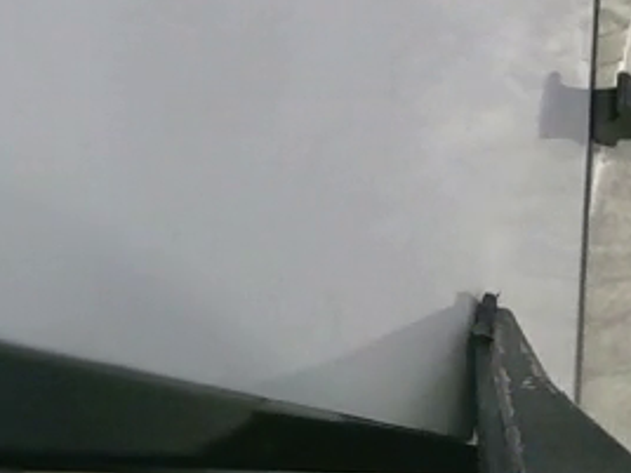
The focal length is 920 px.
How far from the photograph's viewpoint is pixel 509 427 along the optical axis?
0.093 m

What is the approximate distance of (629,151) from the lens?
334 mm

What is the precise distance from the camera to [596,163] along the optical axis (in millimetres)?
328

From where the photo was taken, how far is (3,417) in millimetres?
41

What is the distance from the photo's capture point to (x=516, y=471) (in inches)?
3.19

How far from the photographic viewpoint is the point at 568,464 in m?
0.077

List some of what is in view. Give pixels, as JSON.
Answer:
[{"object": "board", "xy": [137, 1]}]
